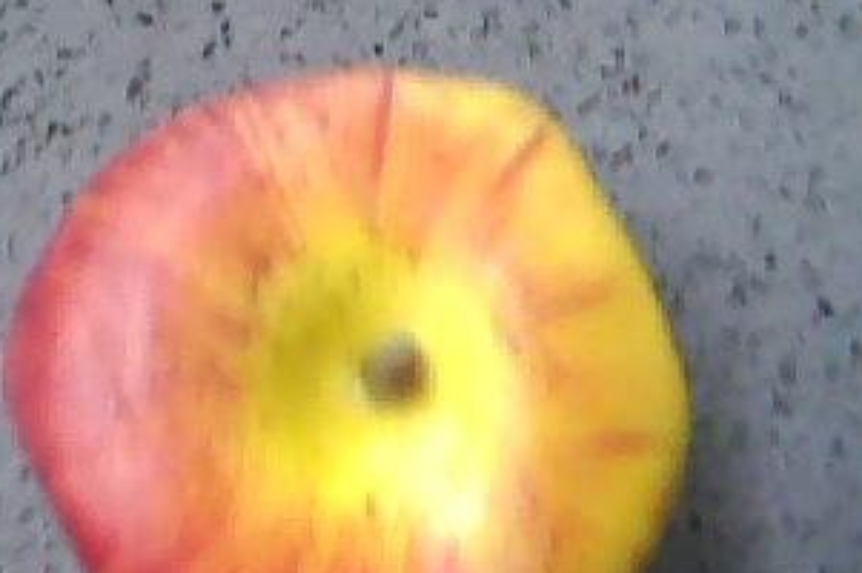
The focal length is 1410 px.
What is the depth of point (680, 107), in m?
0.21
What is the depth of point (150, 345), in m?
0.13
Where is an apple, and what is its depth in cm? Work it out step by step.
Position in the image: (347, 393)
Edge pixels: (69, 538), (637, 253)
Size in the image = sqrt((637 - 69)^2 + (538 - 253)^2) = 635 px
Physical size ≈ 6.3 cm
Depth = focal length * physical size / size in the image = 1410 * 6.3 / 635 = 14.0 cm
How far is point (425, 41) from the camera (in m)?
0.20
